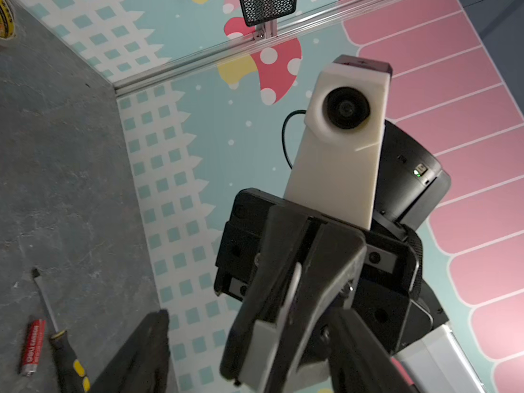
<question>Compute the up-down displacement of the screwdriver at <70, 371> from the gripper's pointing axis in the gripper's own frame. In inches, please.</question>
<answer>down: 11.1</answer>
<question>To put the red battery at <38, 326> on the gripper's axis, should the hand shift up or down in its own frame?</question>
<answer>down</answer>
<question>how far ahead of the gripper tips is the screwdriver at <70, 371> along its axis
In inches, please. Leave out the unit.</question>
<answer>6.0</answer>
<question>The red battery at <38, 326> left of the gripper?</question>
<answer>yes</answer>
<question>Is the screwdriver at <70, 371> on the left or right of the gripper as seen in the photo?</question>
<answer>left</answer>
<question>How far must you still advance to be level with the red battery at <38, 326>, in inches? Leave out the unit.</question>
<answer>6.4</answer>
